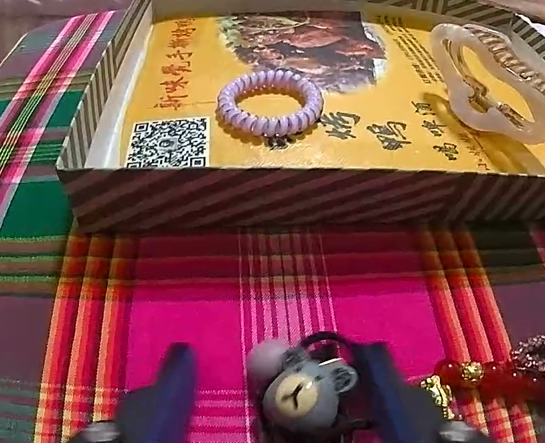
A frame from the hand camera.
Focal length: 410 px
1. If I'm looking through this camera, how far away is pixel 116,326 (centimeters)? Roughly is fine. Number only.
13
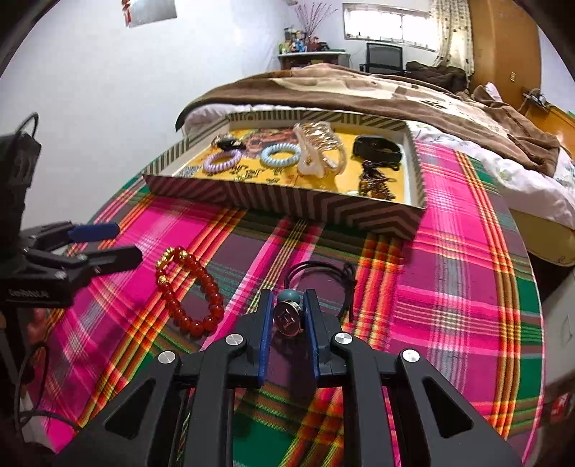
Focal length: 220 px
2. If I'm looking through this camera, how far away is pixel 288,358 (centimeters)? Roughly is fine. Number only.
12
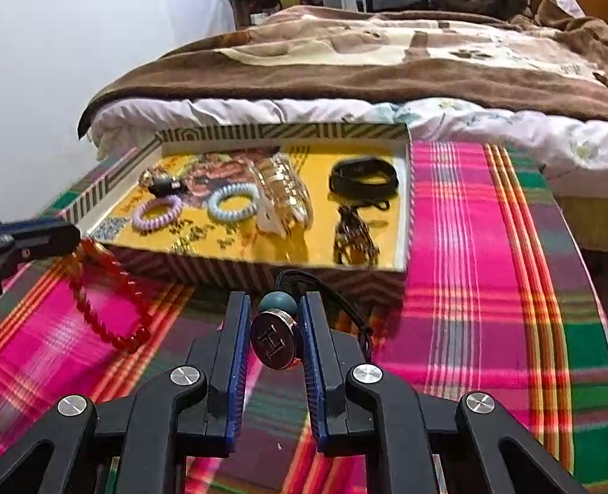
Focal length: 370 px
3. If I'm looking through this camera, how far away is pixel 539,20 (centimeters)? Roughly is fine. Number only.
138
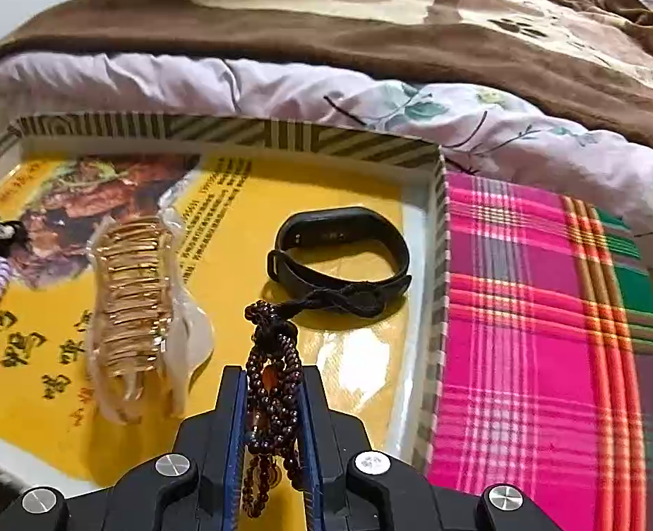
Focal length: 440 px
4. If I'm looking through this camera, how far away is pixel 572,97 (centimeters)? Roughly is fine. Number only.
56
